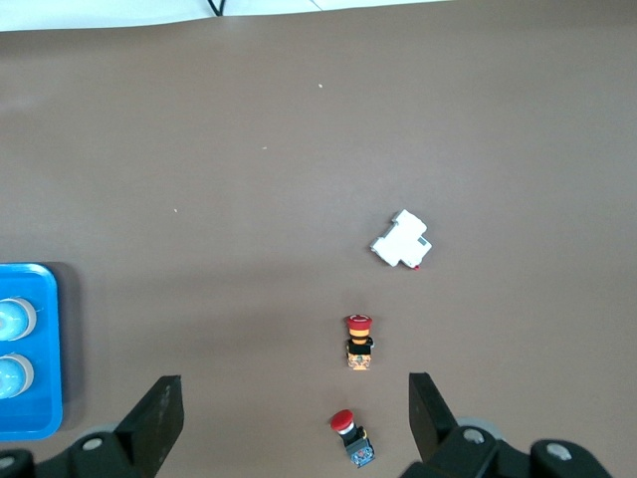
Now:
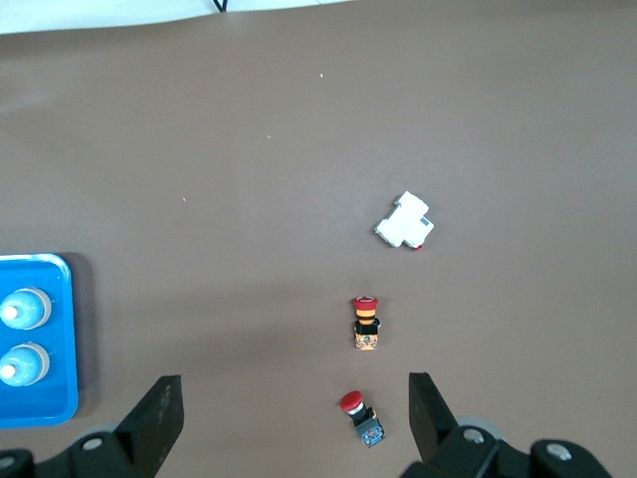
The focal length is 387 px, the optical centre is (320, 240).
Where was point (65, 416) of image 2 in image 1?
[49, 430]
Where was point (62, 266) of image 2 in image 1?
[47, 276]
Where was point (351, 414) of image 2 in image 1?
[342, 434]
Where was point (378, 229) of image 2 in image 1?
[374, 247]
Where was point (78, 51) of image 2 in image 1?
[67, 52]
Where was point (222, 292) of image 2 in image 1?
[213, 306]
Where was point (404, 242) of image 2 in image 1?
[401, 261]
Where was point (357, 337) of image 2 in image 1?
[350, 356]
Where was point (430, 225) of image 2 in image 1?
[428, 245]
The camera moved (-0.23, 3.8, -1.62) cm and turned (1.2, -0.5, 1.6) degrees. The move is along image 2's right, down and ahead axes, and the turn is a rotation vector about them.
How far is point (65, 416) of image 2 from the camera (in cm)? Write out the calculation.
Match in image 1: (49, 430)
Lens distortion: small
Without the rotation = (49, 430) rotated by (-1.2, 0.5, -1.6) degrees = (57, 447)
Parallax in y = 447 - 416 = 31 px
Pixels from centre = 447 - 240 = 207 px
Depth = (focal length * move down - pixels from centre * move ahead) / parallax = (387 * 3.8 - 207 * (-1.62)) / 31 = (1470.6 - (-335.34)) / 31 = 1805.94 / 31 = 58.3 cm
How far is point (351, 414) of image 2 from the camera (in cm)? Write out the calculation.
Match in image 1: (342, 434)
Lens distortion: small
Without the rotation = (342, 434) rotated by (-1.2, 0.5, -1.6) degrees = (351, 444)
Parallax in y = 444 - 414 = 30 px
Pixels from centre = 444 - 240 = 204 px
Depth = (focal length * move down - pixels from centre * move ahead) / parallax = (387 * 3.8 - 204 * (-1.62)) / 30 = (1470.6 - (-330.48)) / 30 = 1801.08 / 30 = 60.0 cm
